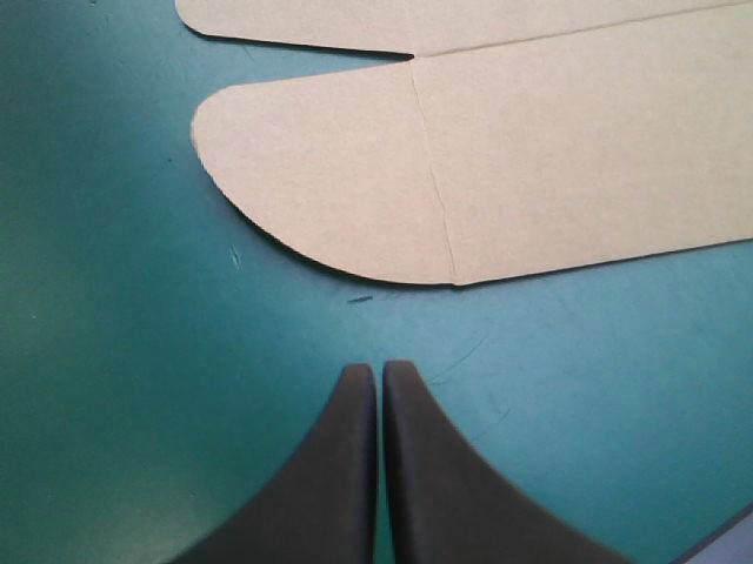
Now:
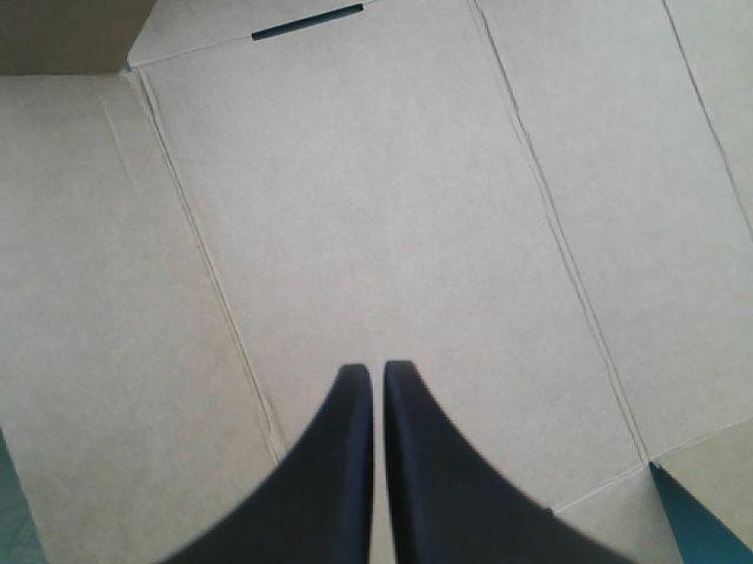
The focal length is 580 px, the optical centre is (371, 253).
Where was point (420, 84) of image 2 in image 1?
out of view
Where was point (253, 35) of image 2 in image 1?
out of view
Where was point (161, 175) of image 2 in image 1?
out of view
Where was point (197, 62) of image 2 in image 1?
out of view
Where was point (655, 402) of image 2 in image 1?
[664, 81]
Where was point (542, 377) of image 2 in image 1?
[499, 58]
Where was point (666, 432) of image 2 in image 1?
[685, 117]
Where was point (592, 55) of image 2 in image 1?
out of view
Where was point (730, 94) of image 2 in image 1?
out of view
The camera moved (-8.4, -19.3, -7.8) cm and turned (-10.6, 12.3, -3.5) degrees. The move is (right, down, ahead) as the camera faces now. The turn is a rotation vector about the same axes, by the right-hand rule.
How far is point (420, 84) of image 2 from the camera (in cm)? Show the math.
In image 1: out of view, so can't triangulate
Depth by eye ≈ 31.6 cm
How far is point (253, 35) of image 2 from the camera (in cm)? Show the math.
In image 1: out of view, so can't triangulate
Depth by eye ≈ 30.2 cm
